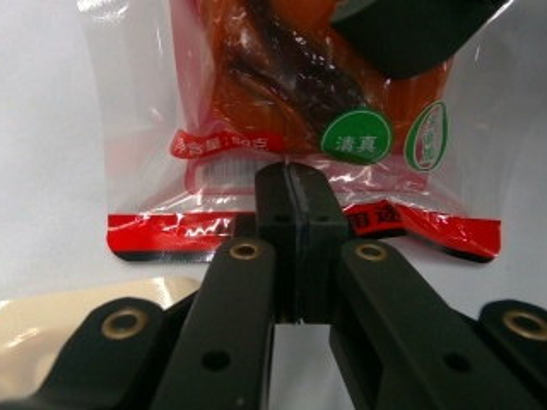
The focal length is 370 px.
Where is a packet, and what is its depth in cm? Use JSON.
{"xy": [229, 98], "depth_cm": 9.8}
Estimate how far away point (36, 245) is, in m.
0.113
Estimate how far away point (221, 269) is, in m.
0.068
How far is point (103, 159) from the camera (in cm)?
12.4
